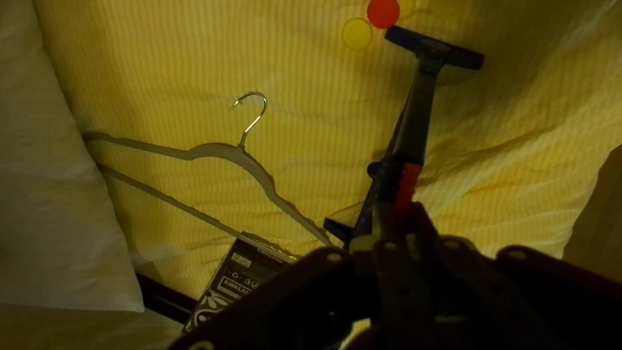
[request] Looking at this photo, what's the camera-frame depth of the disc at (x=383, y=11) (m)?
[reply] 0.392 meters
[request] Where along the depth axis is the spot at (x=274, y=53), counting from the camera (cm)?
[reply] 43.9 centimeters
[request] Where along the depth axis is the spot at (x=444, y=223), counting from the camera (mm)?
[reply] 482 millimeters
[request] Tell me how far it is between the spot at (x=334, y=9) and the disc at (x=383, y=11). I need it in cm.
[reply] 4.9 centimeters
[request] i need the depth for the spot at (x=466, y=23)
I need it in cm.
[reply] 38.1 centimeters
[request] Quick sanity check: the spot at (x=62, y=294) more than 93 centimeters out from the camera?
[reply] no
